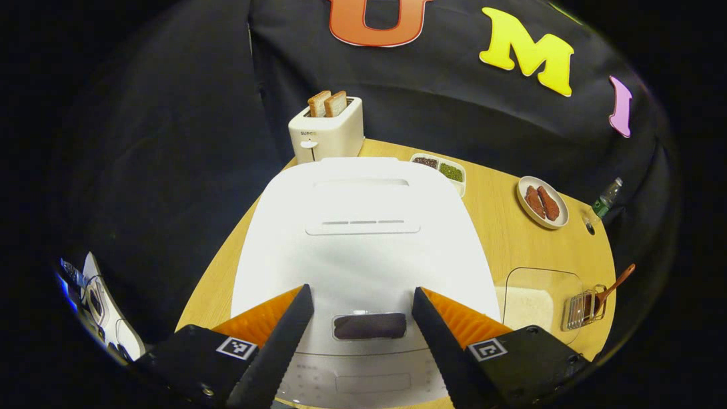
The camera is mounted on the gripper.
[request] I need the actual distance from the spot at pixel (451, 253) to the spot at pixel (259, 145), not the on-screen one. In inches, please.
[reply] Around 29.0in.
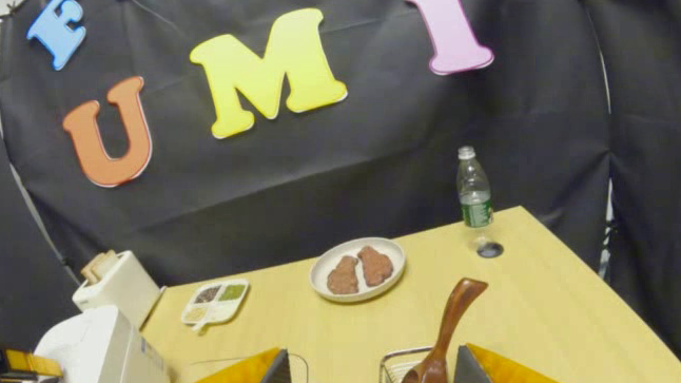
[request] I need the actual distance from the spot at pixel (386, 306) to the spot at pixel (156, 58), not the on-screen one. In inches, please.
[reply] Around 35.8in.
